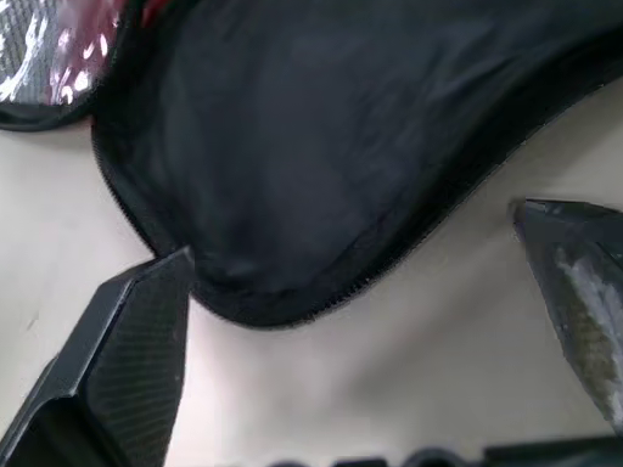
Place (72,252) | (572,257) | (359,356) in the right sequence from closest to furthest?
(572,257) → (359,356) → (72,252)

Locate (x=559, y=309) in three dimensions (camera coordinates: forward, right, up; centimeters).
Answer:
(8.6, 4.3, -1.3)

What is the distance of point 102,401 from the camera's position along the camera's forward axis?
0.204ft

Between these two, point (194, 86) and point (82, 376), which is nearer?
point (82, 376)

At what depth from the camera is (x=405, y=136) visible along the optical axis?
112mm

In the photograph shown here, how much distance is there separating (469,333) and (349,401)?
0.094 feet

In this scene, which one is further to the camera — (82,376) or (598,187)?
(598,187)

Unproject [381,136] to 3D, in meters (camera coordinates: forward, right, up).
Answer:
(0.115, 0.017, 0.023)

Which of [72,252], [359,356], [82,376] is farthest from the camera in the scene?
[72,252]

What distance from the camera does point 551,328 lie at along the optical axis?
0.10 m

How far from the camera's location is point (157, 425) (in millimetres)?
76

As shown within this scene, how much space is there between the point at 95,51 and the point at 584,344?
17.6 cm

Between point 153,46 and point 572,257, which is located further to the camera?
point 153,46

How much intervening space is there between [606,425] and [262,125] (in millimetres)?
101

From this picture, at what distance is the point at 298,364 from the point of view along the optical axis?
108 mm

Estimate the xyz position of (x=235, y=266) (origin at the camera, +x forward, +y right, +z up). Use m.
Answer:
(0.116, -0.019, -0.008)

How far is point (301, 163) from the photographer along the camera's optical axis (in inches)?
4.76

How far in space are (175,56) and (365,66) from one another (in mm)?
71

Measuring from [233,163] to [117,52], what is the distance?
72 mm

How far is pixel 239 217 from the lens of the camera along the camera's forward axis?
12.4cm

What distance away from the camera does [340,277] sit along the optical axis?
0.355 ft

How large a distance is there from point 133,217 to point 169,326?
6.4cm

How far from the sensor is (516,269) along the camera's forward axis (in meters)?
0.10
